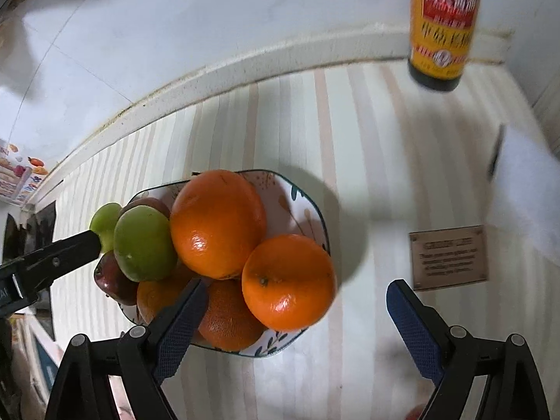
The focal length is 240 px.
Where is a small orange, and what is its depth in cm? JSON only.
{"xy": [289, 282], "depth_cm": 12.9}
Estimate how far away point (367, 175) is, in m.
0.204
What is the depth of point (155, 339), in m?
0.065
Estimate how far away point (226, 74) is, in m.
0.252
